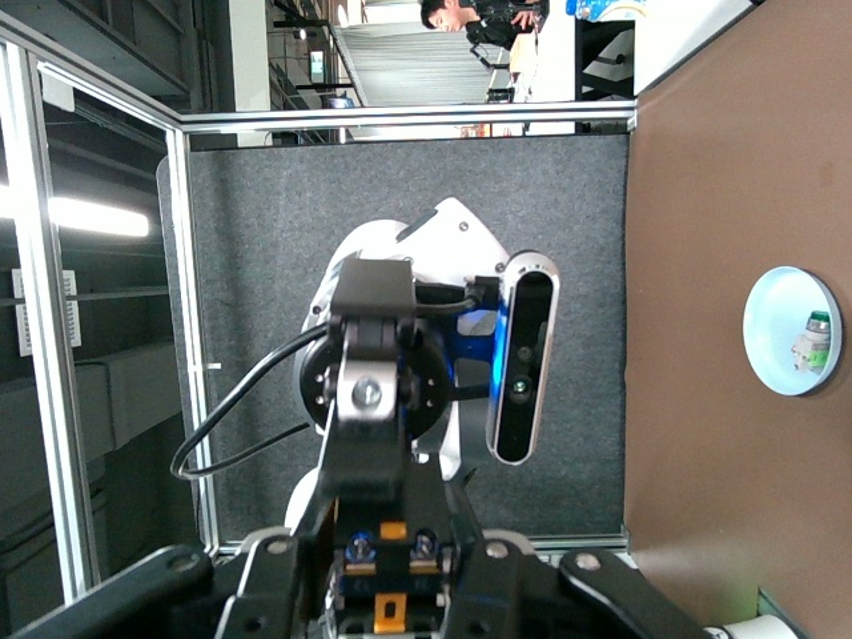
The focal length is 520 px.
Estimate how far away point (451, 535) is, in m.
0.13
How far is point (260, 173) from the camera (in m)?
1.43
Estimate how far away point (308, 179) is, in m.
1.42
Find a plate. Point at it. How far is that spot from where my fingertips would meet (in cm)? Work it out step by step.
Where the fingertips would meet: pixel (395, 509), depth ~ 16.4 cm
Plate: pixel (788, 293), depth ~ 73.6 cm
Forward = object depth - fingertip depth = 73.6 - 16.4 = 57.2 cm
Right of the fingertips ~ 52.9 cm
Down from the fingertips ~ -10.1 cm
Straight-line distance = sqrt(forward**2 + right**2 + down**2) = sqrt(57.2**2 + 52.9**2 + (-10.1)**2) = 78.6 cm
